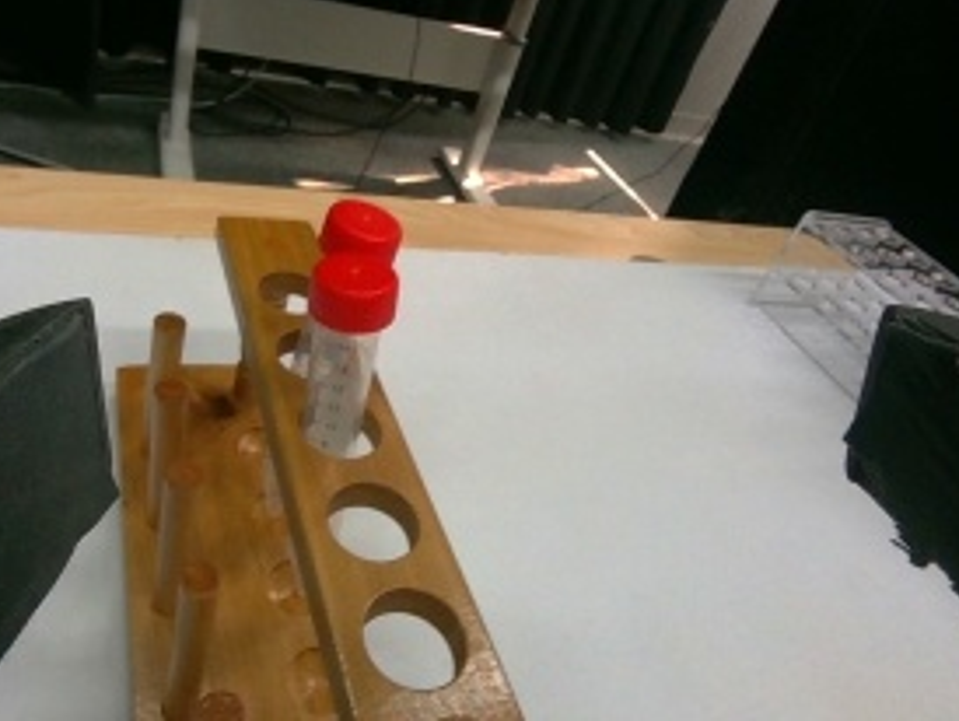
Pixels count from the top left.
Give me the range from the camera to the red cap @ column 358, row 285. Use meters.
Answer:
It's about 0.176m away.
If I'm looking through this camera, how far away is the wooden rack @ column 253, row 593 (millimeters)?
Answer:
Maybe 234mm.
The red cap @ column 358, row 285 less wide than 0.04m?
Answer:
Yes.
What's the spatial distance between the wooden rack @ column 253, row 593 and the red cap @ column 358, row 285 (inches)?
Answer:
I'd say 4.6in.
